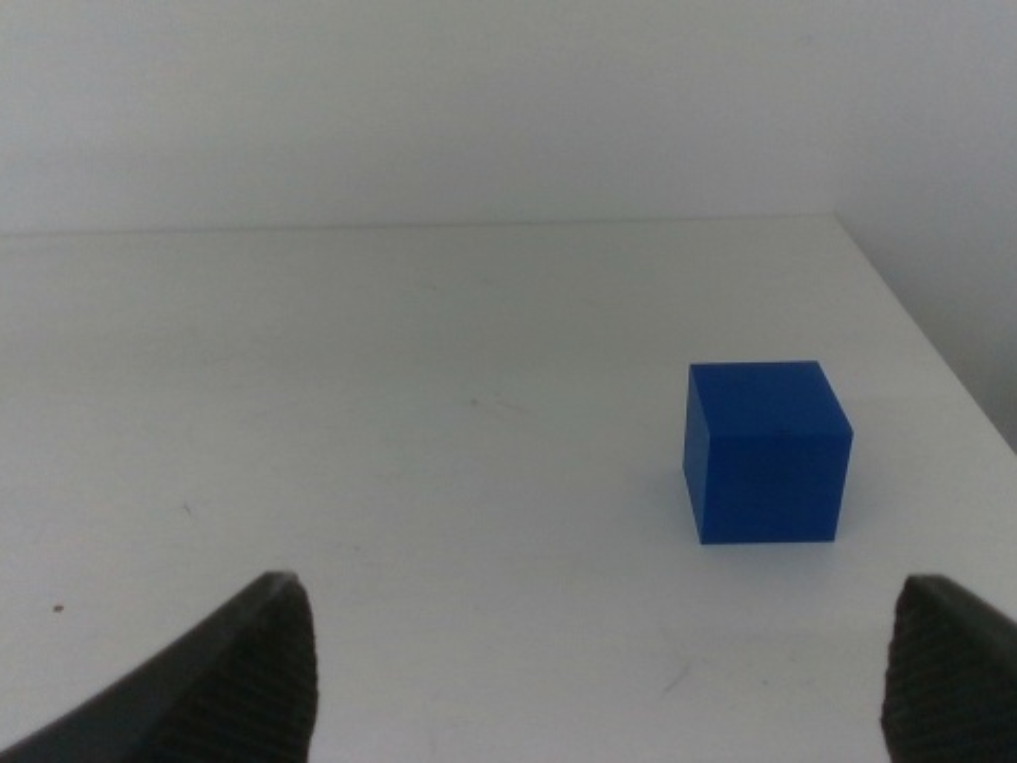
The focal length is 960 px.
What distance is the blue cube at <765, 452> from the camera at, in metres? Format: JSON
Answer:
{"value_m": 0.342}
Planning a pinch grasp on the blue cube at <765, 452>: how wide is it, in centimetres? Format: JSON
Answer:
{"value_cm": 6.3}
